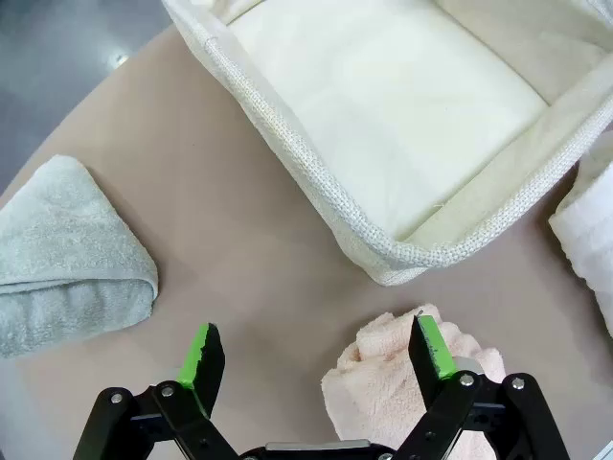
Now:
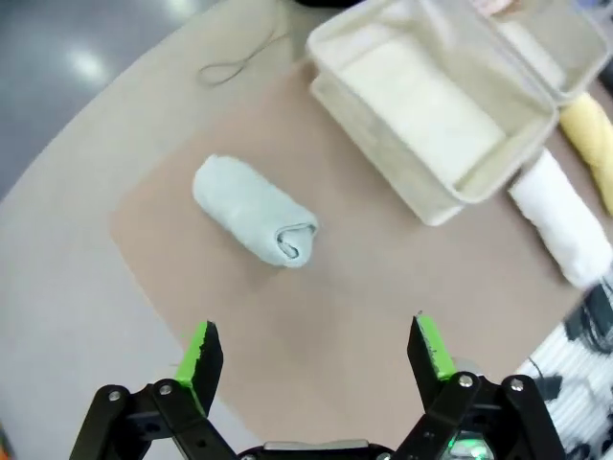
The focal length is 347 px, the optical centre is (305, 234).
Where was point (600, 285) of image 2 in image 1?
out of view
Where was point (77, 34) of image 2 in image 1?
[82, 32]
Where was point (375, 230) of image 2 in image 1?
[266, 288]
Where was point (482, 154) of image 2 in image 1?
[497, 146]
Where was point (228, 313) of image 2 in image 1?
[65, 380]
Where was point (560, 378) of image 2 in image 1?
out of view
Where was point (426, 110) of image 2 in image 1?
[388, 65]
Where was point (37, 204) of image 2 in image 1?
hidden
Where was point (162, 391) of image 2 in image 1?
on the gripper
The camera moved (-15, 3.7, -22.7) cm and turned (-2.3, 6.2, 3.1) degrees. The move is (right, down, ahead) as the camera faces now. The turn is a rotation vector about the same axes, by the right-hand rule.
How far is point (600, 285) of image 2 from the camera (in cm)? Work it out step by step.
Same point in image 1: out of view, so can't triangulate
Depth ≈ 56.7 cm
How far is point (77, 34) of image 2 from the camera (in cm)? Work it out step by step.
Same point in image 1: (82, 32)
Lens distortion: too large to triangulate
Depth ≈ 152.7 cm
